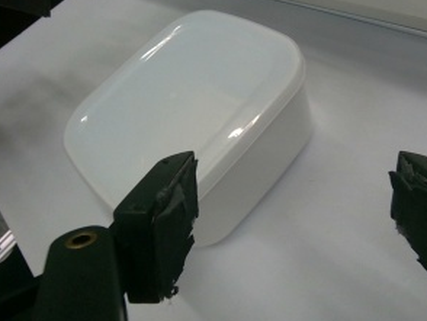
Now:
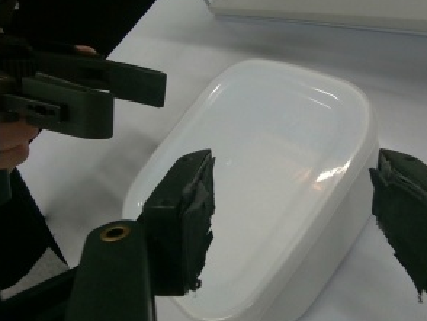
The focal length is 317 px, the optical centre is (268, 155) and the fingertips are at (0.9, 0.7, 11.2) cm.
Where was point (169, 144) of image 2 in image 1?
[112, 82]
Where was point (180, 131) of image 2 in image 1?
[126, 70]
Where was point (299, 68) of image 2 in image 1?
[247, 22]
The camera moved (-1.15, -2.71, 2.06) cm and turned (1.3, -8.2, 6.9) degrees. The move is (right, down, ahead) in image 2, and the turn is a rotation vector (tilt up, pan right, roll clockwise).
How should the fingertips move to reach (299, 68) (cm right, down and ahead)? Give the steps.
In image 1: (247, 22)
Lens distortion: small
With the camera's turn undone = (247, 22) rotated by (-1.3, 8.2, -6.9) degrees = (277, 31)
Parallax in y = 31 − 68 = -37 px
Pixels from centre = 31 − 155 = -124 px
Depth = (focal length × move down − pixels from centre × move ahead) / parallax = (317 × (-2.71) − (-124) × 2.06) / (-37) = (-859.07 − (-255.44)) / (-37) = -603.63 / (-37) = 16.3 cm
Right of the camera = (x − centre x) × depth / focal length = (299 − 268) × 16.3 / 317 = 1.6 cm
Down from the camera = (y − centre y) × depth / focal length = (68 − 155) × 16.3 / 317 = -4.5 cm
From the fingertips = (right, down, depth) − fingertips = (1.6, -4.5, 16.3) − (0.9, 0.7, 11.2) = (0.7, -5.2, 5.1) cm
Is that point where the fingertips would close? no
